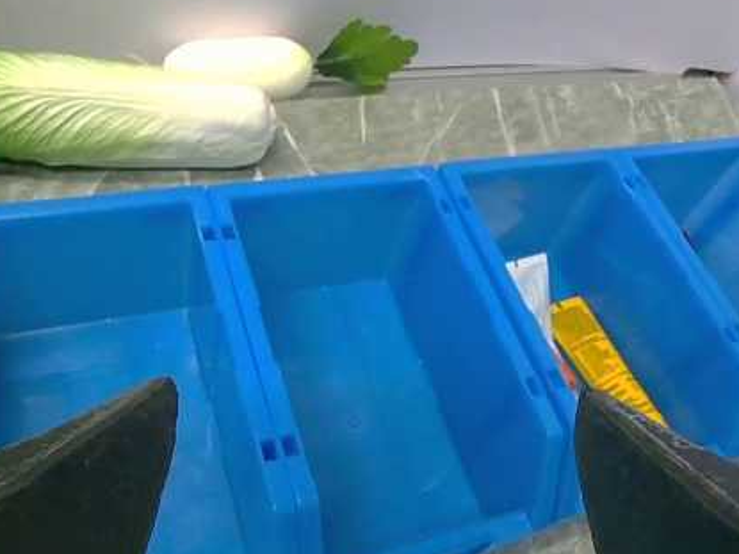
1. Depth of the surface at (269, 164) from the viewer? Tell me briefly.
Estimated at 60.0 centimetres.
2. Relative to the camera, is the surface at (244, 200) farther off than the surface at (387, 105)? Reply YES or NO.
NO
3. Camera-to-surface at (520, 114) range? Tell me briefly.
71.8 centimetres or so.
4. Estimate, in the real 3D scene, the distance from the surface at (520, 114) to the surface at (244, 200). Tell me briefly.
About 39.0 centimetres, straight-line.
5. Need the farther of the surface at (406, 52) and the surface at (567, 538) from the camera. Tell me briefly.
My answer is the surface at (406, 52).
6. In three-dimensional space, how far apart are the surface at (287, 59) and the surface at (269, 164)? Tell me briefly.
It comes to 10.4 centimetres.
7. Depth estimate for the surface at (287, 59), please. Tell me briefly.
Roughly 63.3 centimetres.
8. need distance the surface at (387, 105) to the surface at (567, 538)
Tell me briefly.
Close to 42.2 centimetres.
